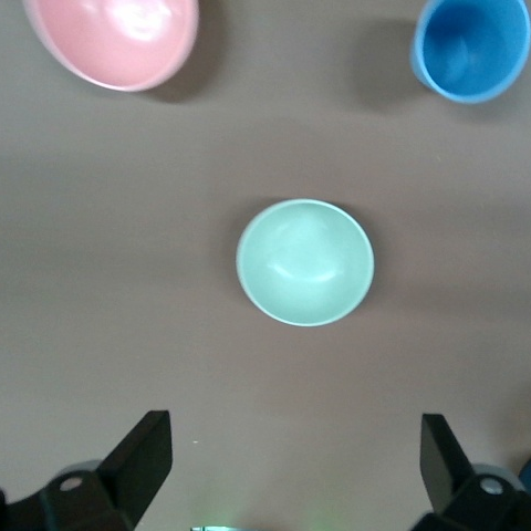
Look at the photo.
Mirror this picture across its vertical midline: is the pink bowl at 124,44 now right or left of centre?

right

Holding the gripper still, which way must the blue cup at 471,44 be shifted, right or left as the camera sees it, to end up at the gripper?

left

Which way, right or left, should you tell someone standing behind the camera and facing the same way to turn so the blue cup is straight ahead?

right

